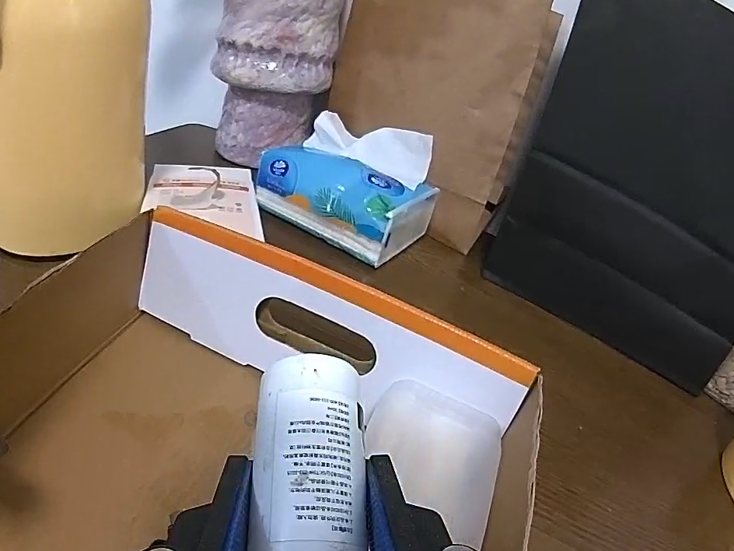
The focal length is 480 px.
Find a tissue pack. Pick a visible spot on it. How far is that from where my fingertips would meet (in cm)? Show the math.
Where the fingertips would meet: at (311, 475), depth ~ 12.9 cm
Tissue pack: at (347, 197), depth ~ 36.4 cm
Ahead = object depth - fingertip depth = 36.4 - 12.9 = 23.5 cm
Right of the fingertips ~ 3.0 cm
Down from the fingertips ~ -15.2 cm
Total distance = sqrt(ahead**2 + right**2 + down**2) = sqrt(23.5**2 + 3.0**2 + (-15.2)**2) = 28.1 cm
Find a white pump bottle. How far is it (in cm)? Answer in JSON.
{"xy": [311, 477], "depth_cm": 10.5}
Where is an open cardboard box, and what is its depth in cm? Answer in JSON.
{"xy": [128, 407], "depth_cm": 23.4}
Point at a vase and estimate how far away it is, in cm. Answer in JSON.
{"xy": [276, 49], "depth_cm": 40.1}
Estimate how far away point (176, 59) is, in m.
0.592
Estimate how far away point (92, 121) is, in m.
0.274
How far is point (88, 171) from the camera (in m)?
0.295
